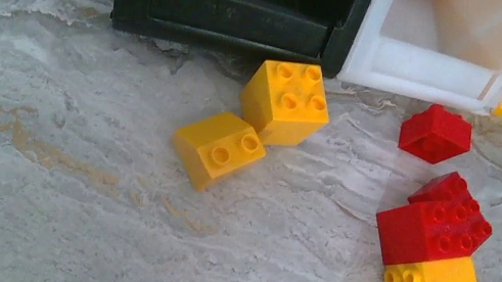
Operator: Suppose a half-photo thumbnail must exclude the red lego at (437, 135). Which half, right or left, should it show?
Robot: left
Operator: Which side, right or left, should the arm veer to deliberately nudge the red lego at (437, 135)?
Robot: right
